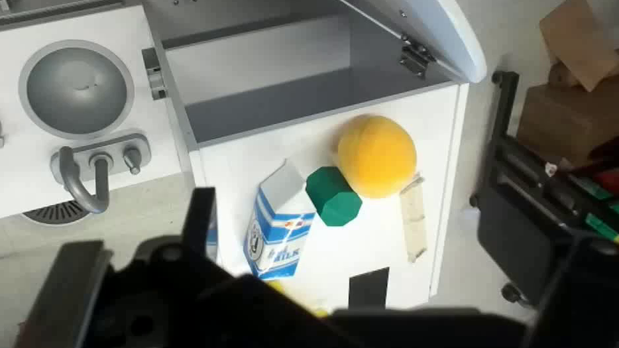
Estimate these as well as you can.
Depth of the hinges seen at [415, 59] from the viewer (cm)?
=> 42.9 centimetres
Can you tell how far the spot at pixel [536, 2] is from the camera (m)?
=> 1.452 metres
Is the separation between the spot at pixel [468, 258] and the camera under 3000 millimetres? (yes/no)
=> yes
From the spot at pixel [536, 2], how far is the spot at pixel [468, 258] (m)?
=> 1.025 metres
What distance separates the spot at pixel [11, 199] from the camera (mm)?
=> 749 millimetres
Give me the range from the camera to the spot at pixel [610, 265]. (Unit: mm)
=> 116 millimetres
